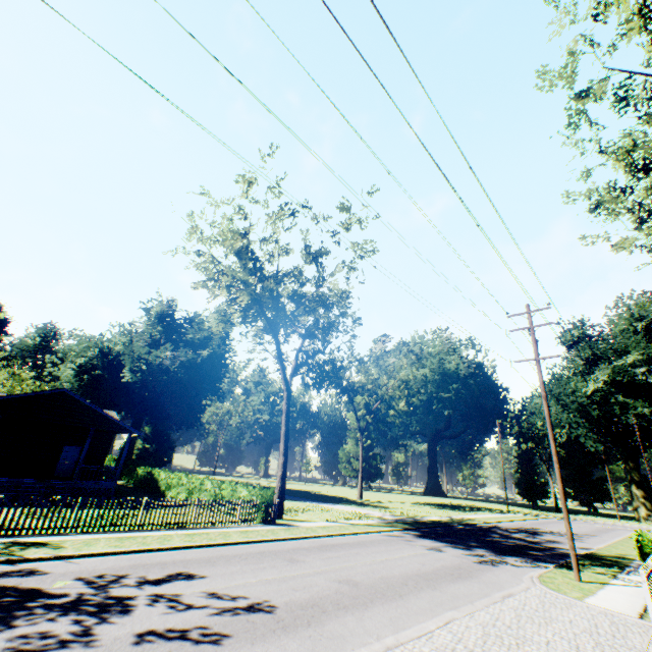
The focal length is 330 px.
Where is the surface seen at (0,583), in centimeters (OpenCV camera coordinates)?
(-779, 616, 780)

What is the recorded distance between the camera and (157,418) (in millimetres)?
39062

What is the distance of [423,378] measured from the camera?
2532 inches

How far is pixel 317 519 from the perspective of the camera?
74.7 feet

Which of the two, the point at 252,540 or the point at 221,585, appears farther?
the point at 252,540

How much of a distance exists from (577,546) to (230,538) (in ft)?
73.9

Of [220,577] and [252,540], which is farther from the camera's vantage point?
[252,540]

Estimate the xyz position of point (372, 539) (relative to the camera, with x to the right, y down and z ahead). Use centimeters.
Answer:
(247, 1140, 1741)

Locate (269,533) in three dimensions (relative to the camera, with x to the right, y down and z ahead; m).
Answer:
(-2.76, 10.13, 15.93)

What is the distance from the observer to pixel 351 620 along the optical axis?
24.6 ft

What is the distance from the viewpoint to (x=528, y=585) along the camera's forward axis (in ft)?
38.1

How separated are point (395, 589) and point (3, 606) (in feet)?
31.5

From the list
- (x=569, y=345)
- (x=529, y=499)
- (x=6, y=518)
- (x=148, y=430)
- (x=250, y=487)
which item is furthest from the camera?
(x=529, y=499)

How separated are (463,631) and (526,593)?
5.02 m

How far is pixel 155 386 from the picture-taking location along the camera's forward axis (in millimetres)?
36531

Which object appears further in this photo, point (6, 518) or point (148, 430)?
point (148, 430)

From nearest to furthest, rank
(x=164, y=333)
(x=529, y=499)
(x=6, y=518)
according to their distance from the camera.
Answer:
(x=6, y=518) → (x=164, y=333) → (x=529, y=499)

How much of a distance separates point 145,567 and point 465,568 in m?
11.7

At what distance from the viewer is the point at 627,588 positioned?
1211cm

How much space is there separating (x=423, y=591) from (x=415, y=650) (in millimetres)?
4061

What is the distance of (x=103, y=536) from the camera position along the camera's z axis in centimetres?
1253

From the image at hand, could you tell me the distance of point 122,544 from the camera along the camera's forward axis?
11648 mm

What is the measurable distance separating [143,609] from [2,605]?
9.07 ft
